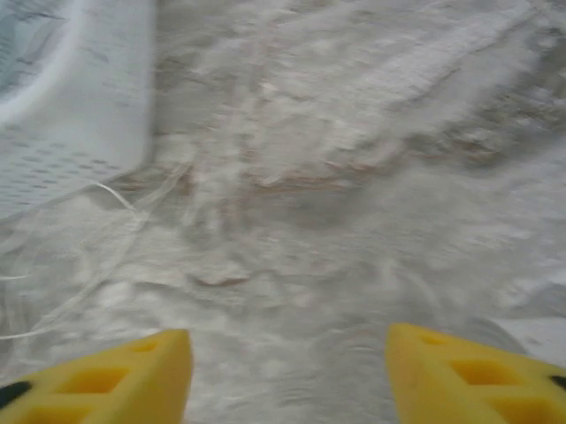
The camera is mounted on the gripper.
Q: Move the end effector until it points at the white basket at x=80, y=97 — how far in each direction, sideways and vertical?
A: 110 millimeters left, 50 millimeters up
Q: Going 80 millimeters along the direction the fingers point: short of the white basket at x=80, y=97 still? Return a boolean.
A: true
